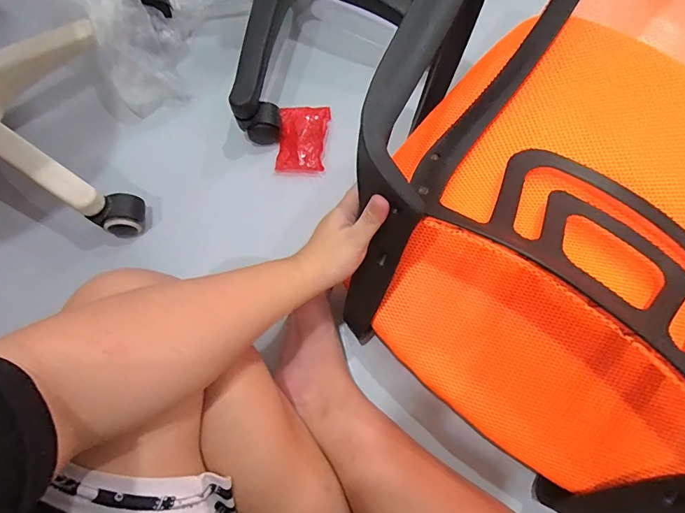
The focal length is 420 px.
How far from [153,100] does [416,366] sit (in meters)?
0.551

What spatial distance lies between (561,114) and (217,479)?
573 millimetres

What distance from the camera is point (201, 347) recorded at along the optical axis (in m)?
0.290

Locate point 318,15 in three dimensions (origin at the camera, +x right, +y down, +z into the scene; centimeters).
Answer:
(-4.1, -40.4, 69.8)

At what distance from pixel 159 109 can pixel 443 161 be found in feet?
1.505

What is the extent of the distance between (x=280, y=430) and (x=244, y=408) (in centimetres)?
4.7

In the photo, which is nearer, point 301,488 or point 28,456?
point 28,456

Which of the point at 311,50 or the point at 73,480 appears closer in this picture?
the point at 73,480

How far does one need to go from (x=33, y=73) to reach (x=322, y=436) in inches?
25.37

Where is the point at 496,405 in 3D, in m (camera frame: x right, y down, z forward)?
(0.160, 0.155, 0.433)

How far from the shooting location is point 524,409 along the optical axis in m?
0.420

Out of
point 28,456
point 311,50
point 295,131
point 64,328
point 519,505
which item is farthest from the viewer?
point 311,50

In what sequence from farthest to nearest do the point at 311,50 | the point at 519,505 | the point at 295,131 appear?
the point at 311,50 > the point at 295,131 > the point at 519,505

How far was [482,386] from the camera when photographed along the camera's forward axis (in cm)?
43.7

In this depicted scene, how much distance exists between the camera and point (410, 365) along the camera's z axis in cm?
46.7

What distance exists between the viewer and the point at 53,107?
661mm

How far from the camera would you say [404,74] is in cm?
35.3

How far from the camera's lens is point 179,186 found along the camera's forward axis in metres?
0.602

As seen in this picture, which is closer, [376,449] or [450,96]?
[376,449]

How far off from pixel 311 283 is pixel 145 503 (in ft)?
0.661

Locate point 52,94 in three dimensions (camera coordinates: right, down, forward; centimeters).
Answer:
(-45.3, -25.4, 64.8)

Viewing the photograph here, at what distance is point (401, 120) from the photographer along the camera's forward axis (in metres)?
0.565

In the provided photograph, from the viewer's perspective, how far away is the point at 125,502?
0.967 ft
